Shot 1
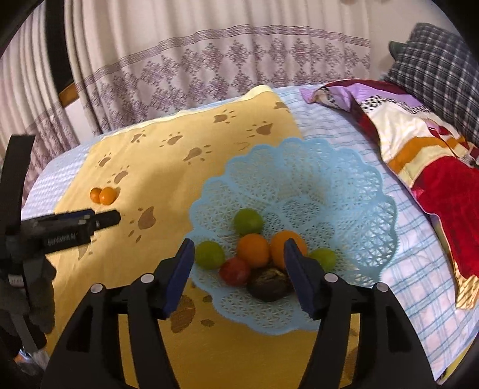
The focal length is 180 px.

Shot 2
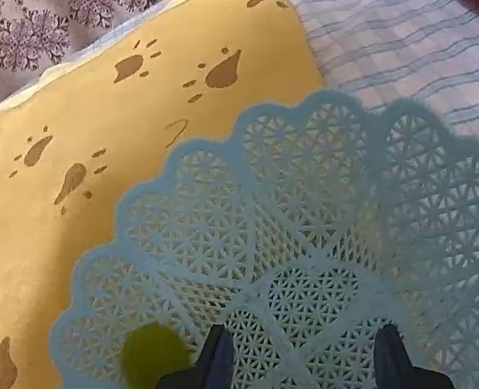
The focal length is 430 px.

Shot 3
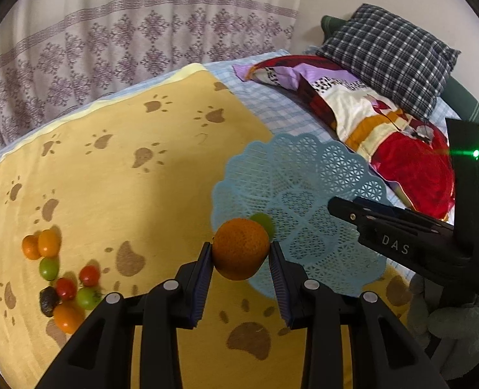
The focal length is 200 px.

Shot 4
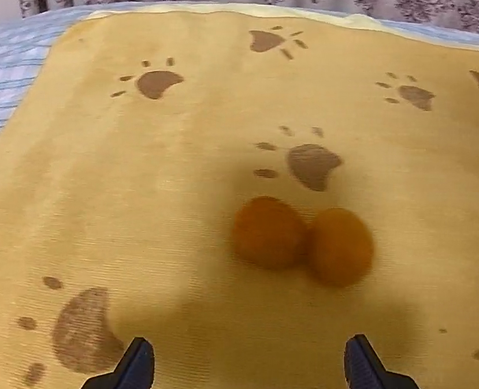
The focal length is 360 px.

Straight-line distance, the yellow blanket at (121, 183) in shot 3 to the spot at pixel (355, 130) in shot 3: 42.5 cm.
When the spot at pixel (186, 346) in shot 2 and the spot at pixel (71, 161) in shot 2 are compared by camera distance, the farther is the spot at pixel (71, 161) in shot 2.
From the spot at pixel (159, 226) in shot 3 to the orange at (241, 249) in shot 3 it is 15.2 cm.
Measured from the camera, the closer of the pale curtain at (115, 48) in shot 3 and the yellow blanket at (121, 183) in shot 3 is the yellow blanket.
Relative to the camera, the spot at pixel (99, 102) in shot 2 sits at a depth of 42.0 cm.
